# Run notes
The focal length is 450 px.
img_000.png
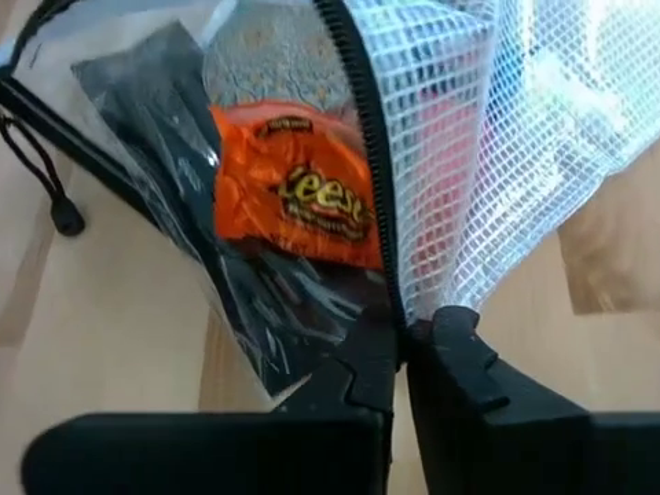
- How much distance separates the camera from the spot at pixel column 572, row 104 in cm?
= 16.6
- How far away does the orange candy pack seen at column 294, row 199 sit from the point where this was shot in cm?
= 13.8
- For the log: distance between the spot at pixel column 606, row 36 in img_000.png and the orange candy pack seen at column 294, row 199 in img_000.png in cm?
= 14.7
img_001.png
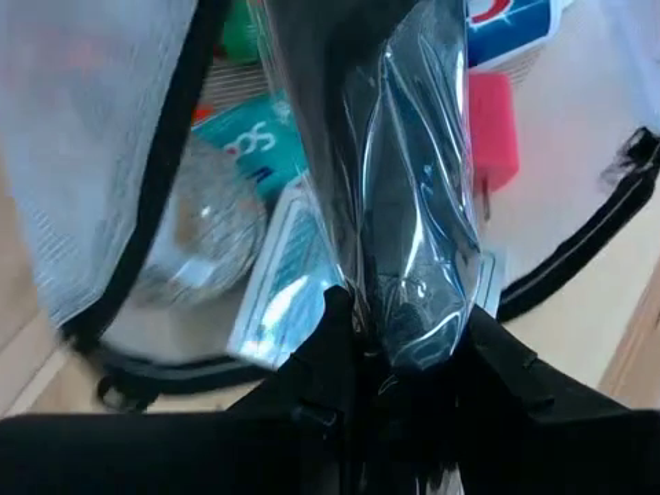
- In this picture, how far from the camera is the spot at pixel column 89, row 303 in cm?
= 18.7
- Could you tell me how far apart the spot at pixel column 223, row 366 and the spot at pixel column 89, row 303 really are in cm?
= 6.0
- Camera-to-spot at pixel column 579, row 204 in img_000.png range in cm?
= 15.8
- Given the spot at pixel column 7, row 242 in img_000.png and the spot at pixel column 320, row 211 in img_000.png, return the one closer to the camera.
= spot at pixel column 320, row 211 in img_000.png
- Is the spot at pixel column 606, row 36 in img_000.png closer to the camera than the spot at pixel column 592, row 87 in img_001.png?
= Yes.
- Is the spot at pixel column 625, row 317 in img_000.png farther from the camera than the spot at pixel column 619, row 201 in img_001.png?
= No.
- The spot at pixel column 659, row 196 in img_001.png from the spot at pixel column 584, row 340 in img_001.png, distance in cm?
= 7.9
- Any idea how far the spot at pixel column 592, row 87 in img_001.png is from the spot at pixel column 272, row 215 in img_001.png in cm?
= 16.7
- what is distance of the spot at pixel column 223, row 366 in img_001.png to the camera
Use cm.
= 18.3
